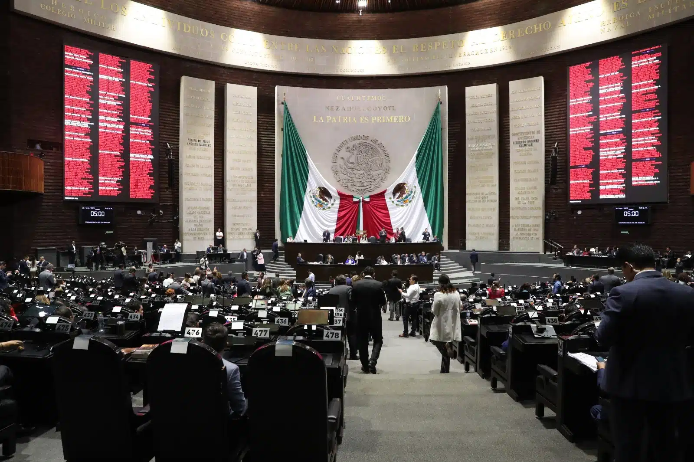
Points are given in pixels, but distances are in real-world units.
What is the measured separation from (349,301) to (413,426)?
2942 millimetres

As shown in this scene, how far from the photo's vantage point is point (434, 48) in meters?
22.2

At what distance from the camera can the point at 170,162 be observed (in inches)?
778

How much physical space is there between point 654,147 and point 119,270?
18.1 meters

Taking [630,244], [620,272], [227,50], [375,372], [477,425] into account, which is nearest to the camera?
[630,244]

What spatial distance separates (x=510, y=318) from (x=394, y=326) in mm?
5804

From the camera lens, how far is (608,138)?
18.3 metres

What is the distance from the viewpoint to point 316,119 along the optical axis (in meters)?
22.5

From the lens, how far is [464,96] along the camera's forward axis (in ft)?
72.4

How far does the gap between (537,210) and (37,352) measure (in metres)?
19.1

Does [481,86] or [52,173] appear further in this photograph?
[481,86]

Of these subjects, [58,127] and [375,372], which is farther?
[58,127]

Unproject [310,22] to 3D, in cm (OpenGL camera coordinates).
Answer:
(-162, 920, -2264)

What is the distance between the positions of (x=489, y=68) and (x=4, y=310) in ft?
65.6

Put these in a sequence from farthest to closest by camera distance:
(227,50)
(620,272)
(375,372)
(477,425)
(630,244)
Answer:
(227,50)
(620,272)
(375,372)
(477,425)
(630,244)

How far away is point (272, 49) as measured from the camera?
864 inches

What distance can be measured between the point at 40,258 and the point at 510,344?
1581cm

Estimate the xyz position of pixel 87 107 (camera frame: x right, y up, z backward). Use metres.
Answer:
(-8.91, 4.23, -17.61)

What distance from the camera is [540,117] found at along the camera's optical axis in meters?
20.2

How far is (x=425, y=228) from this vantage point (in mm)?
21719

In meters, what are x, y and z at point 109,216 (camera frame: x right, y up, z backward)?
(-8.42, 0.52, -18.14)

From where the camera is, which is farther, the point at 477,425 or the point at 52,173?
the point at 52,173

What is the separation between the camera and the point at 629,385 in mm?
2506
